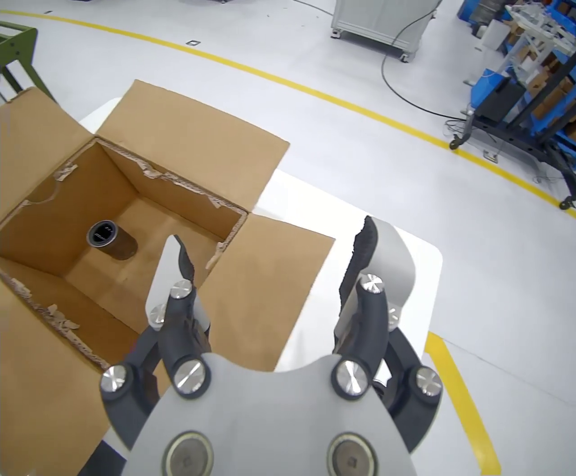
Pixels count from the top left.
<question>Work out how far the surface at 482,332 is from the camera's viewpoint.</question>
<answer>92.9 cm</answer>
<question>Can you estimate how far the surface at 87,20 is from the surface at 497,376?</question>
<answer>447.6 cm</answer>
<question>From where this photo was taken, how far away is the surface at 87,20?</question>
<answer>209.0 cm</answer>
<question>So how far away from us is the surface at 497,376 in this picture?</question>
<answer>83.9 cm</answer>
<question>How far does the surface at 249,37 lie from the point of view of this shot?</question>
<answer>204.9 cm</answer>
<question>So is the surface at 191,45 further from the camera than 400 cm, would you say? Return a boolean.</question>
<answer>false</answer>
